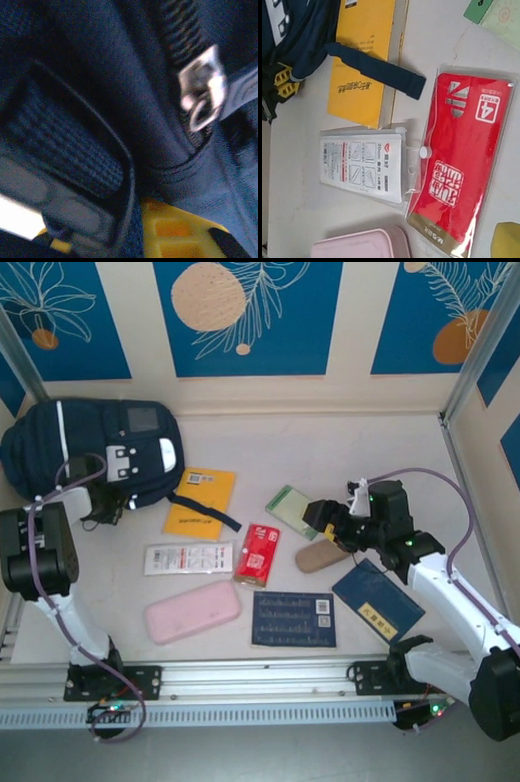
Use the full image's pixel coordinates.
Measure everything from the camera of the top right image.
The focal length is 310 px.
Relative to the fingertips, the closer of the white packet at (x=361, y=164) and the red packet at (x=462, y=156) is the red packet.
